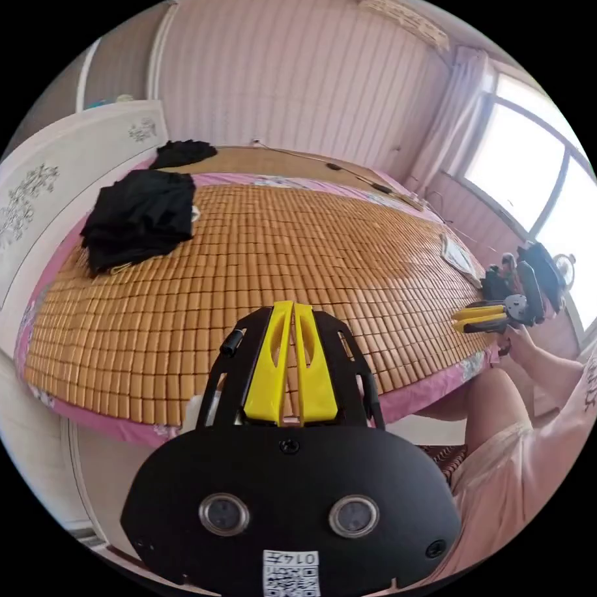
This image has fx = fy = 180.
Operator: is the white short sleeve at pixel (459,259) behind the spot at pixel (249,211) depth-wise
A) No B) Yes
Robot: B) Yes
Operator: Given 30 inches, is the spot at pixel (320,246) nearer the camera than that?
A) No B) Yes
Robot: B) Yes
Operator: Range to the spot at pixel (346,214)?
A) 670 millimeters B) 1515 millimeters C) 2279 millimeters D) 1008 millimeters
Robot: A) 670 millimeters
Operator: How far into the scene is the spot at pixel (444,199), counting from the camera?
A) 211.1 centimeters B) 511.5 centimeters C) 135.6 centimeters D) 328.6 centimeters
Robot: C) 135.6 centimeters
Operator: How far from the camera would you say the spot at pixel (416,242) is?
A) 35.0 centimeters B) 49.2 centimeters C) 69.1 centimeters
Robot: C) 69.1 centimeters
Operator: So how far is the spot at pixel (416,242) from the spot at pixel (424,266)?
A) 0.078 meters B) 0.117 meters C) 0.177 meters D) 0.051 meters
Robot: C) 0.177 meters
